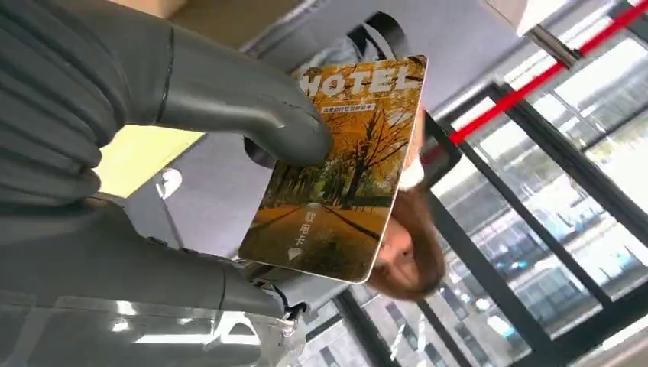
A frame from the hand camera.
**Depth to point (231, 246), please.
A: 362 cm
B: 617 cm**
A

